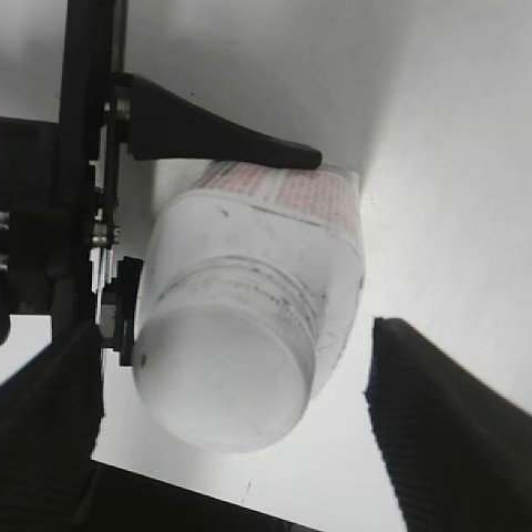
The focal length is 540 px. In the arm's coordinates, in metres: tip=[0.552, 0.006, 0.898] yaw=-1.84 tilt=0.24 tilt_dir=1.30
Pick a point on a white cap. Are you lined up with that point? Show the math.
White cap: pixel (223, 354)
Where the gripper would land: (236, 359)
Offset right in the picture ≈ -0.002 m
Offset up in the picture ≈ 0.006 m
Picture right, in the arm's axes = (cos(yaw), sin(yaw)) = (cos(-1.84), sin(-1.84)) = (-0.266, -0.964)
Picture up, in the arm's axes = (-sin(yaw), cos(yaw)) = (0.964, -0.266)
Move = offset right × picture right + offset up × picture up = -0.002 × (-0.266, -0.964) + 0.006 × (0.964, -0.266) = (0.006, 0.000) m
Goal = tip + move = (0.552, 0.006) + (0.006, 0.000) = (0.558, 0.006) m
Length of the move = √(0.006² + 0.000²) = 0.006 m
Lined up (within 0.02 m)? 0.006 < 0.02, so yes
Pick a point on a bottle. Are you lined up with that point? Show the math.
Bottle: pixel (255, 270)
Where the gripper would land: (236, 359)
Offset right in the picture ≈ 0.002 m
Offset up in the picture ≈ 0.018 m
Picture right, in the arm's axes = (cos(yaw), sin(yaw)) = (cos(-1.84), sin(-1.84)) = (-0.266, -0.964)
Picture up, in the arm's axes = (-sin(yaw), cos(yaw)) = (0.964, -0.266)
Move = offset right × picture right + offset up × picture up = 0.002 × (-0.266, -0.964) + 0.018 × (0.964, -0.266) = (0.017, -0.007) m
Goal = tip + move = (0.552, 0.006) + (0.017, -0.007) = (0.569, -0.001) m
Length of the move = √(0.017² + (-0.007)²) = 0.018 m
Lined up (within 0.02 m)? 0.018 < 0.02, so yes
